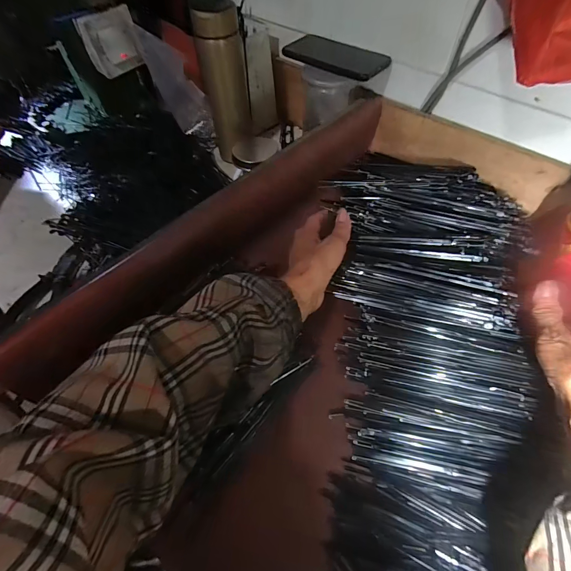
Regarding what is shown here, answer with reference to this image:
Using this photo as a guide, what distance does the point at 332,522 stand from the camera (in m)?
0.298

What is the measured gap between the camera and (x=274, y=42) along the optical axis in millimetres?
615

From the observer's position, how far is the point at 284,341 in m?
0.293

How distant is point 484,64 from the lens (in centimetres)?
41.6

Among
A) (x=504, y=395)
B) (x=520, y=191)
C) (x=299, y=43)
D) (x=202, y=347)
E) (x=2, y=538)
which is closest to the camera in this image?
(x=2, y=538)

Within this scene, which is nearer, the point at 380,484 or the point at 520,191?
the point at 380,484

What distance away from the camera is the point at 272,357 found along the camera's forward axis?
291 millimetres

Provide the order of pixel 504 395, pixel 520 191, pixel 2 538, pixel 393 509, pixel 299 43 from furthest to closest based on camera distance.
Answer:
pixel 299 43 > pixel 520 191 > pixel 504 395 > pixel 393 509 > pixel 2 538

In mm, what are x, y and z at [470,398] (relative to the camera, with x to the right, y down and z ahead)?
(188, 116, 337)

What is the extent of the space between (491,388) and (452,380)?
3.6 centimetres

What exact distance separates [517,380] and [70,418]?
15.17 inches

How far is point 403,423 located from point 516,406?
0.362 ft

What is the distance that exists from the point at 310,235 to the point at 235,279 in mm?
124

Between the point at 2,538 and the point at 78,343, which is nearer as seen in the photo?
the point at 2,538

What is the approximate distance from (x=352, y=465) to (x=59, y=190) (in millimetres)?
646

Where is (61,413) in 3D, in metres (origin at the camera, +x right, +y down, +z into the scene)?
(-0.134, 0.077, 0.197)

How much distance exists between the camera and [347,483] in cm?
31.5

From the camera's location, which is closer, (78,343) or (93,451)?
(93,451)

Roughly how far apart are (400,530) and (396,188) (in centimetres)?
40.2

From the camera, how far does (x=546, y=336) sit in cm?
30.1

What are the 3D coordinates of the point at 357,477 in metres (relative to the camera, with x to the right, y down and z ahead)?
(0.069, 0.185, 0.318)

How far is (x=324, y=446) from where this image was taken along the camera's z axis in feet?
1.101

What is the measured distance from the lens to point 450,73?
446 millimetres
